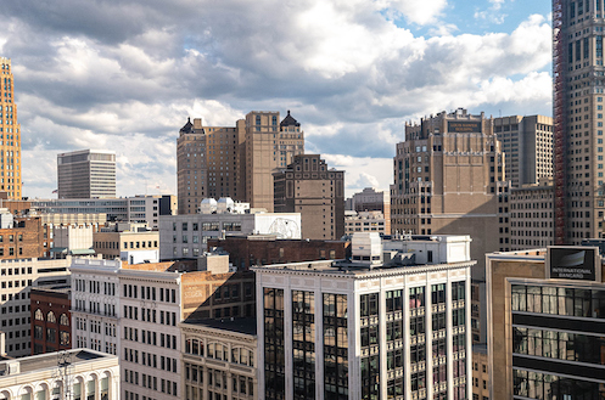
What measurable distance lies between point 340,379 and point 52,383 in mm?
34216

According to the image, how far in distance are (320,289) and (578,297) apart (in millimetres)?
28378

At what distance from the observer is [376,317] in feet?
252

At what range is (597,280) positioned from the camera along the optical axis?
60047 millimetres

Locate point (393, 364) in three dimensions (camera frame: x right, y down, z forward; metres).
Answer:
(11.08, 20.16, 78.90)

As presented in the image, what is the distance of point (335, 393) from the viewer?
249 ft

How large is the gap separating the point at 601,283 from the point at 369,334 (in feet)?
86.1

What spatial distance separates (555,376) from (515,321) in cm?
619

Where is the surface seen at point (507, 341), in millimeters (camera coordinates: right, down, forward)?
(20369, 14219, 65737)

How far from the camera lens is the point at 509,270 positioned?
217ft

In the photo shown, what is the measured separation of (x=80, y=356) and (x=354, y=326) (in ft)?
101

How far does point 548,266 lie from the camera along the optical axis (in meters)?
63.1

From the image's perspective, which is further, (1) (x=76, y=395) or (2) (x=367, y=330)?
(2) (x=367, y=330)

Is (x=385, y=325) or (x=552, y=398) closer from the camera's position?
(x=552, y=398)

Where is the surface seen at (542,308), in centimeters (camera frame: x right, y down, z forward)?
(2312, 1058, 6407)

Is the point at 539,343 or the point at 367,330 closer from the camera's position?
the point at 539,343

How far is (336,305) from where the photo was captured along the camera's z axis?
250 ft

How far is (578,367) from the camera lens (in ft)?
201

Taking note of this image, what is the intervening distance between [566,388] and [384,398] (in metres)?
21.8

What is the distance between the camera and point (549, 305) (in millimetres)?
63564

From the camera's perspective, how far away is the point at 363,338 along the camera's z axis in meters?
75.5
